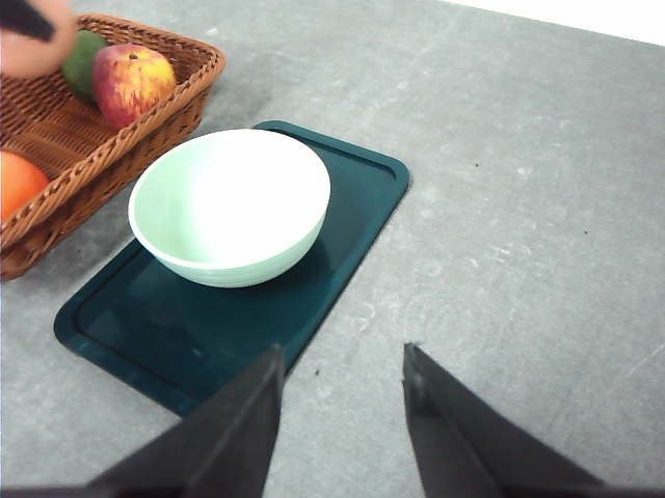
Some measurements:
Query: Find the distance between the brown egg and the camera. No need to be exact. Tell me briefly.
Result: Its depth is about 269 millimeters.
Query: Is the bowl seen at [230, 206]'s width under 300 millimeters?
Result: yes
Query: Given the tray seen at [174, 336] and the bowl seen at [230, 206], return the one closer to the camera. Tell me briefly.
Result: The closer one is the tray.
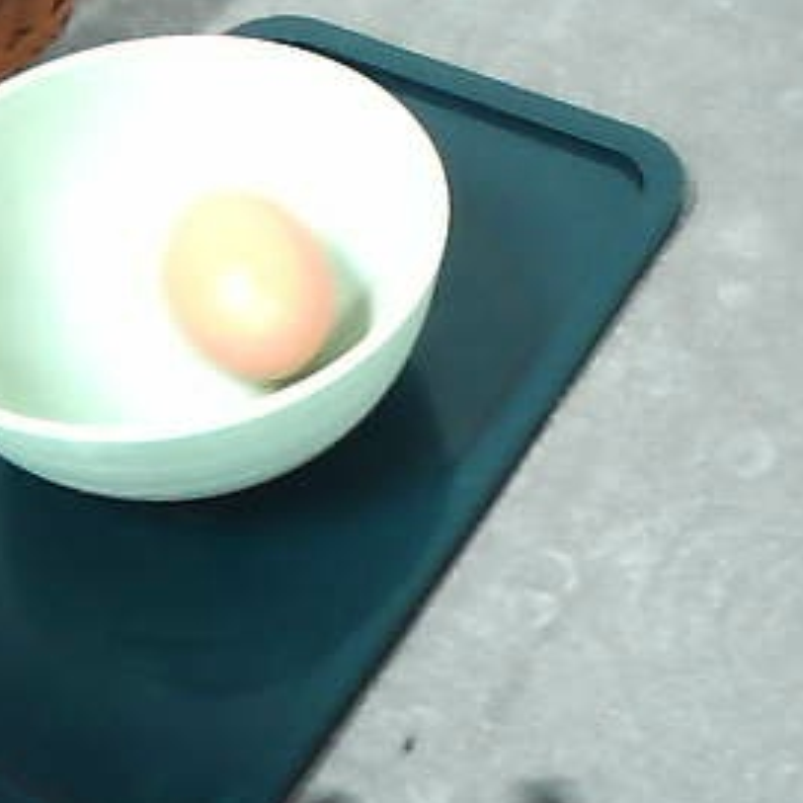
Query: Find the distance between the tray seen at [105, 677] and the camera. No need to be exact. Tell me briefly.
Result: Its depth is about 306 millimeters.
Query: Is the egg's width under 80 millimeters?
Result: yes
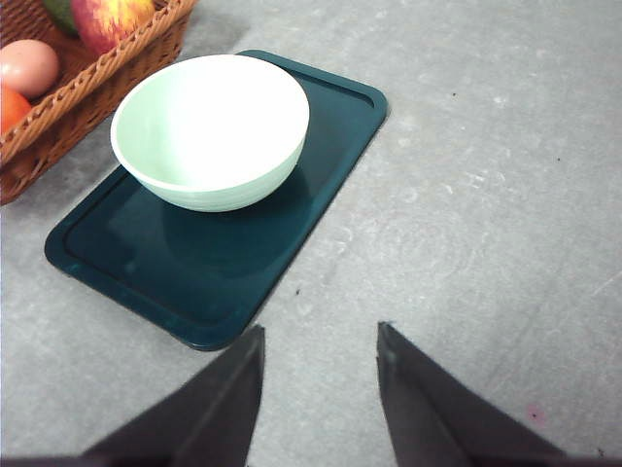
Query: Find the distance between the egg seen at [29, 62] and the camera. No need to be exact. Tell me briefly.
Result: Its depth is about 367 millimeters.
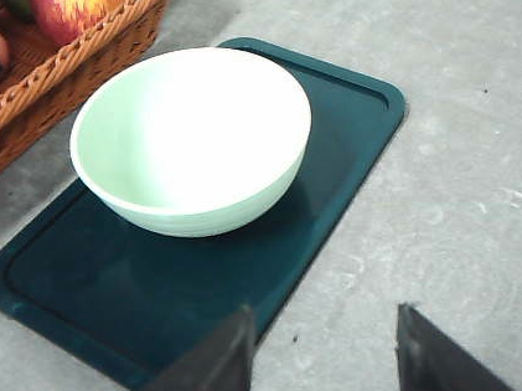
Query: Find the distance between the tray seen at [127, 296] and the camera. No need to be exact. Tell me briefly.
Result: Its depth is about 315 millimeters.
